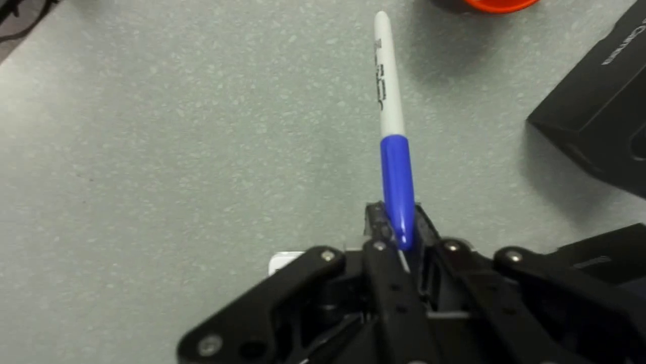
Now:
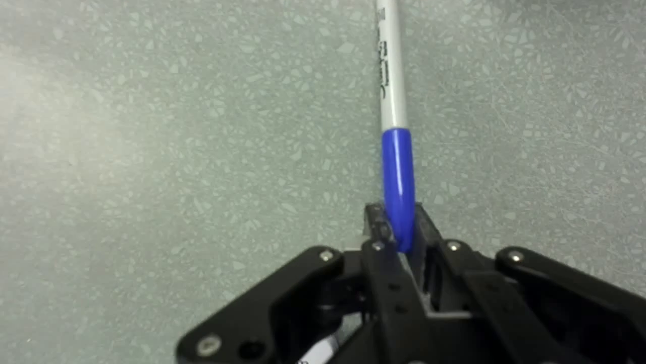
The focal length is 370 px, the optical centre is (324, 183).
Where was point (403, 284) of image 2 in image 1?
on the gripper
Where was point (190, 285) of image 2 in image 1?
[229, 228]
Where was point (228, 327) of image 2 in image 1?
on the gripper
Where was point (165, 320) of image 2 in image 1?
[211, 248]
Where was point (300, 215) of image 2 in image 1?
[302, 189]
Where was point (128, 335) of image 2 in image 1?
[184, 257]
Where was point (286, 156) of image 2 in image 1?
[297, 157]
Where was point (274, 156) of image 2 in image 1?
[290, 156]
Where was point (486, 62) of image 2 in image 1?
[409, 117]
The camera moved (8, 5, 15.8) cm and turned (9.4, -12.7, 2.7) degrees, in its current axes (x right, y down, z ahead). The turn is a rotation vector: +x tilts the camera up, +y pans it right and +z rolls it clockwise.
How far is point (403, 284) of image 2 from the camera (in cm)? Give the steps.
Match in image 1: it moves with the camera, so can't triangulate
Estimated depth ≈ 9.9 cm
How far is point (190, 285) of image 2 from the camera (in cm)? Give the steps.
Match in image 1: (229, 228)
Lens distortion: small
Corrected for the turn = (229, 228) rotated by (-9.4, 12.7, -2.7) degrees = (315, 292)
Shift in x = 315 - 190 = 125 px
Pixels from centre = 315 - 324 = -9 px
Depth = (focal length × move right - pixels from centre × move ahead) / shift = (370 × 8 - (-9) × 15.8) / 125 = (2960 - (-142.2)) / 125 = 3102.2 / 125 = 24.8 cm
